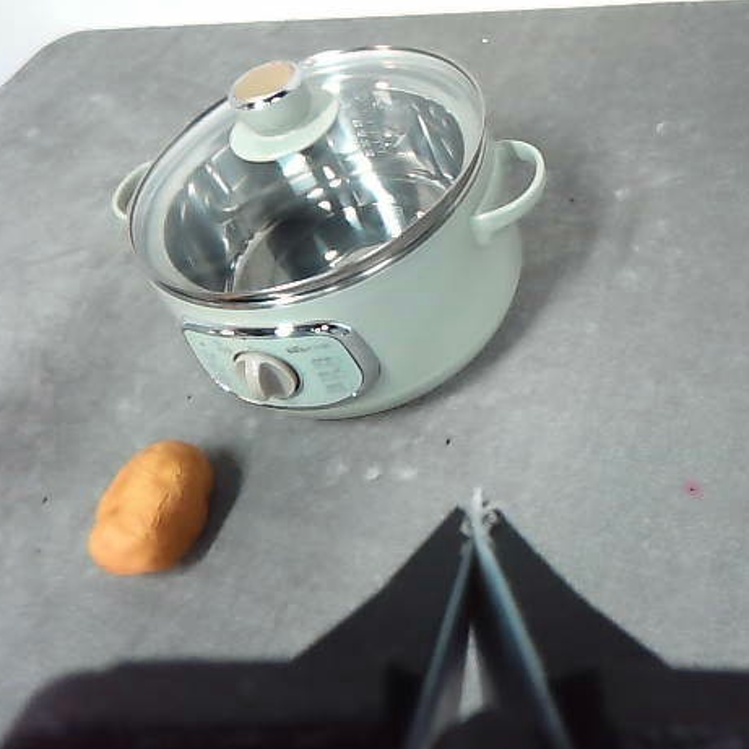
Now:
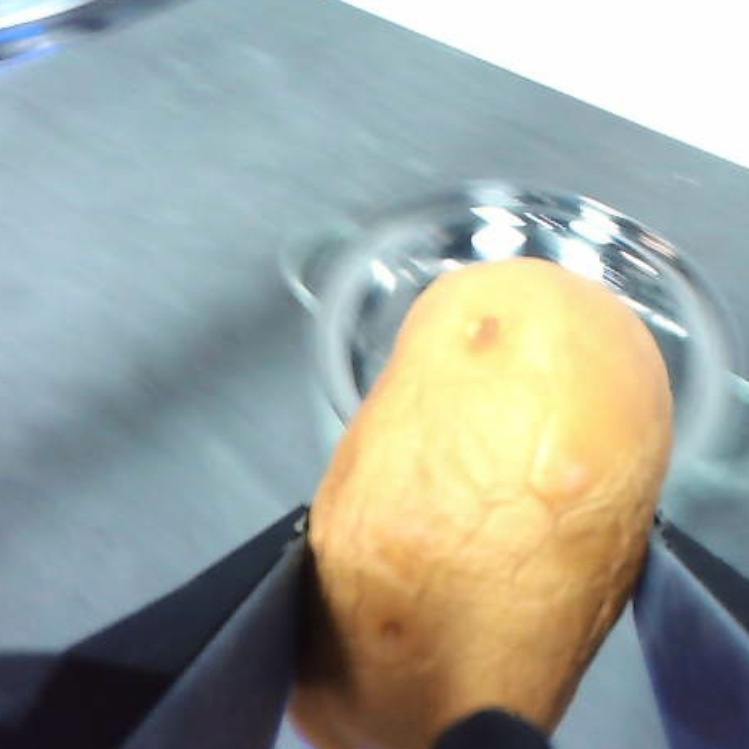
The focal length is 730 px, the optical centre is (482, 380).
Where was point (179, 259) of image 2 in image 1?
[61, 277]
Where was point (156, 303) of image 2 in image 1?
[50, 317]
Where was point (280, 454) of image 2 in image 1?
[177, 390]
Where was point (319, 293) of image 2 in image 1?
[131, 226]
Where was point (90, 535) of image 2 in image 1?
[36, 506]
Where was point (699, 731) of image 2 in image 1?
on the gripper
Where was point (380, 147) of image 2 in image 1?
hidden
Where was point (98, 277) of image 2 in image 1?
out of view
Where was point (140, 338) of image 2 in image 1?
[43, 349]
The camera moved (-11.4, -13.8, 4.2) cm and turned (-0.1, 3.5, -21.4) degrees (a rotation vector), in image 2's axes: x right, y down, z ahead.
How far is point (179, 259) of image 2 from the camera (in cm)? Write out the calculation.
Match in image 1: (61, 277)
Lens distortion: small
With the camera's turn undone = (61, 277) rotated by (0.1, -3.5, 21.4) degrees = (71, 112)
Parallax in y = 112 - 259 = -147 px
Pixels from centre = 112 - 380 = -268 px
Depth = (focal length * move down - pixels from centre * move ahead) / parallax = (730 * (-13.8) - (-268) * 4.2) / (-147) = (-10074 - (-1125.6)) / (-147) = -8948.4 / (-147) = 60.9 cm
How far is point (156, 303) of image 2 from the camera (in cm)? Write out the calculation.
Match in image 1: (50, 317)
Lens distortion: small
With the camera's turn undone = (50, 317) rotated by (0.1, -3.5, 21.4) degrees = (44, 146)
Parallax in y = 146 - 303 = -157 px
Pixels from centre = 146 - 380 = -234 px
Depth = (focal length * move down - pixels from centre * move ahead) / parallax = (730 * (-13.8) - (-234) * 4.2) / (-157) = (-10074 - (-982.8)) / (-157) = -9091.2 / (-157) = 57.9 cm
